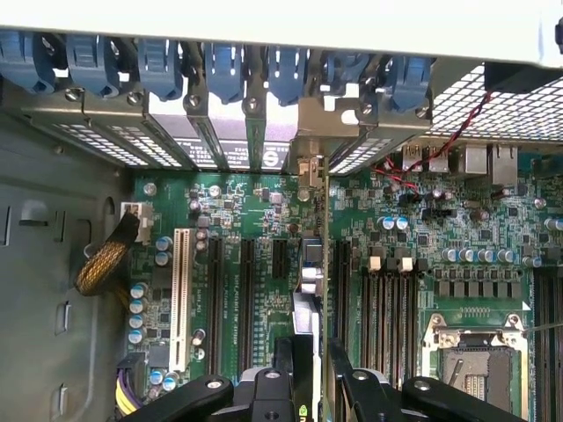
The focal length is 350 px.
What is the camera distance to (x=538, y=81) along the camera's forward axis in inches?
3.88

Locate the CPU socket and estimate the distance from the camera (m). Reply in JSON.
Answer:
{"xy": [474, 352], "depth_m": 0.233}

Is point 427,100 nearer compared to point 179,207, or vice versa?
point 427,100

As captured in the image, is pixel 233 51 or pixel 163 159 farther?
pixel 163 159

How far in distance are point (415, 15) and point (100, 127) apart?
0.370 ft

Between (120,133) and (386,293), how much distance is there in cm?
18.3

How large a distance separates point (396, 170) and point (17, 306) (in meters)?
0.208

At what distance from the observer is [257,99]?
11.9 centimetres

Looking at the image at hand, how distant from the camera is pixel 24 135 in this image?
12.7cm

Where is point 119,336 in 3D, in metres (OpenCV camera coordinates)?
(-0.100, 0.075, 0.213)

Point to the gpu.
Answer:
(325, 265)

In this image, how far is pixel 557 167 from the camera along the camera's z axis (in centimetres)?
22.9

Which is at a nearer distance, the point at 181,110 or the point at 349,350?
the point at 181,110

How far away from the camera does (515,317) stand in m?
0.238

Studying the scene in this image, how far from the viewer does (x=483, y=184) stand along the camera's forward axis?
224mm

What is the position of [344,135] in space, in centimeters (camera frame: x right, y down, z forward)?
(2.4, -3.0, 13.1)

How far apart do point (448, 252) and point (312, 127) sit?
15.5 cm

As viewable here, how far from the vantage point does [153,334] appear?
8.56 inches

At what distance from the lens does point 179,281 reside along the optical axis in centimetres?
21.2
